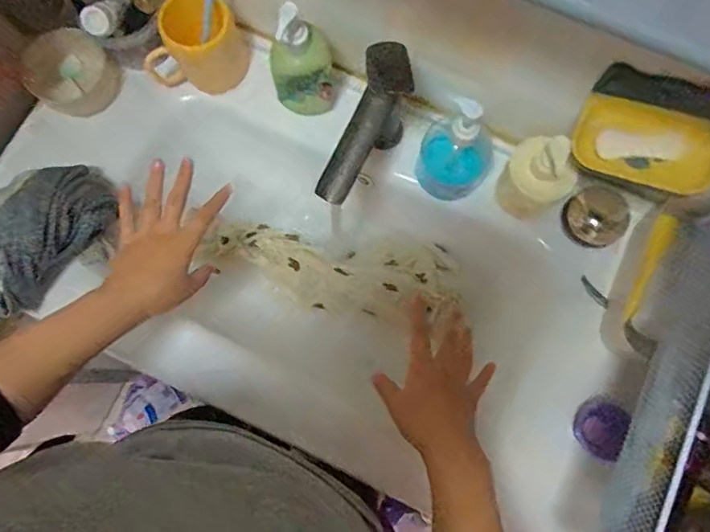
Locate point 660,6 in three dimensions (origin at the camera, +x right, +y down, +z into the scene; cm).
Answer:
(23.5, -19.9, 37.4)

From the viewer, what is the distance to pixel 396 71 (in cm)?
53.6

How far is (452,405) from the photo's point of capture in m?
0.457

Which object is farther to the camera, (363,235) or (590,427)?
(363,235)

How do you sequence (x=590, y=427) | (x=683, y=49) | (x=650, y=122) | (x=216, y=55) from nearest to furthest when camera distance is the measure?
(x=683, y=49) < (x=650, y=122) < (x=590, y=427) < (x=216, y=55)

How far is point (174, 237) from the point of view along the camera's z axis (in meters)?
0.539

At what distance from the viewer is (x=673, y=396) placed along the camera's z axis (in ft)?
1.314

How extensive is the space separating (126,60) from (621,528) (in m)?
0.764

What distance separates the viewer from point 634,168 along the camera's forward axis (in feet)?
1.626

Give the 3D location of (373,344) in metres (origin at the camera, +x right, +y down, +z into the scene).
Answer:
(0.028, 0.115, 0.720)

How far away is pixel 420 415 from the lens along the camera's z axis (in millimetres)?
457

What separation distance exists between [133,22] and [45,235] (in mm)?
301

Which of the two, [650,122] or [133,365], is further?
[133,365]

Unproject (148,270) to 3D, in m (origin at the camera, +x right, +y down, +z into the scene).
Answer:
(-0.217, 0.005, 0.521)

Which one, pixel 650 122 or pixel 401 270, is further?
pixel 401 270

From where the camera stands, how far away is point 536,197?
0.584 metres

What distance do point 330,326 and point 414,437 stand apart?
30.1 cm

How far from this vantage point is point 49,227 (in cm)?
59.2

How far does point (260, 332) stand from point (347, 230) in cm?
20.0

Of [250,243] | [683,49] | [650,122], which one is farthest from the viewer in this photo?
[250,243]

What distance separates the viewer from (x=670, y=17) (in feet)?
1.239

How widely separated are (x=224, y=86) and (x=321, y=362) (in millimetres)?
430

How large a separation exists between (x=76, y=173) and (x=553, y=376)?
2.264ft
